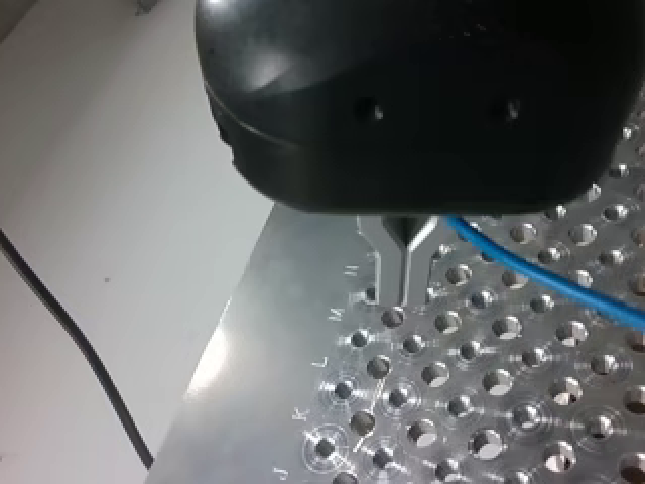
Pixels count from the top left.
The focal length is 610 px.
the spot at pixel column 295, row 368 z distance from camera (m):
0.22
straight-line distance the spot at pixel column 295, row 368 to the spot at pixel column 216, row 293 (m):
1.02
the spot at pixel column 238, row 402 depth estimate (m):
0.22
